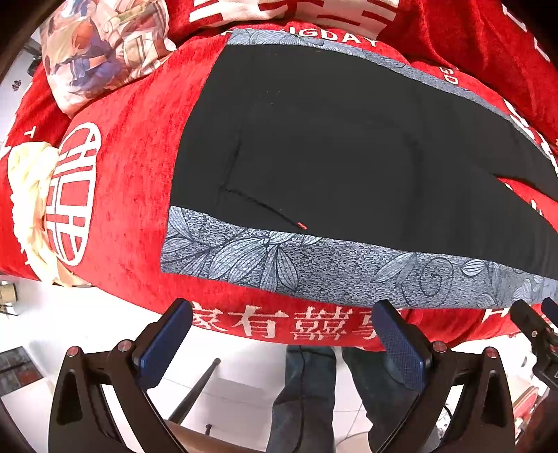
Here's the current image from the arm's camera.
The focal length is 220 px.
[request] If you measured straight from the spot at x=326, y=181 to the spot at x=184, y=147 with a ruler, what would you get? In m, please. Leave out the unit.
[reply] 0.161
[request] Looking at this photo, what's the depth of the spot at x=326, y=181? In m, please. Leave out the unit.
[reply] 0.197
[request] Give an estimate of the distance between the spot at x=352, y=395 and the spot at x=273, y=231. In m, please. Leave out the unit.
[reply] 0.884
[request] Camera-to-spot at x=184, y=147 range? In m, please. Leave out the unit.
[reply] 0.213
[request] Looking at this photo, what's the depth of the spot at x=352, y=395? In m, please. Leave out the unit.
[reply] 0.685
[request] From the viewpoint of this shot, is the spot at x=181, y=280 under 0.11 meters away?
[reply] No
